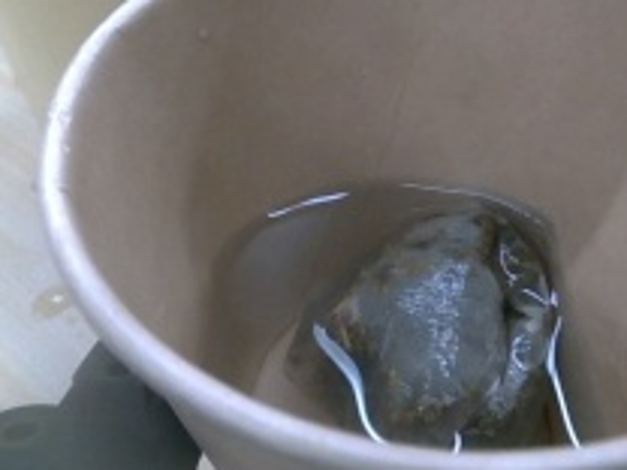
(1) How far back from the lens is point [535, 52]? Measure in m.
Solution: 0.094 metres.
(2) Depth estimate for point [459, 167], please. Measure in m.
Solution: 0.119 metres.
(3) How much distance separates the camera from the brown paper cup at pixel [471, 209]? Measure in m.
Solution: 0.123 metres.
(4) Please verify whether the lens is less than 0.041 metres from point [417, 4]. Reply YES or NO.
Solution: NO.
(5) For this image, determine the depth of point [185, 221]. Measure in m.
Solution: 0.092 metres.
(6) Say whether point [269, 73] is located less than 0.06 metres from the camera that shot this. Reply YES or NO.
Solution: NO.
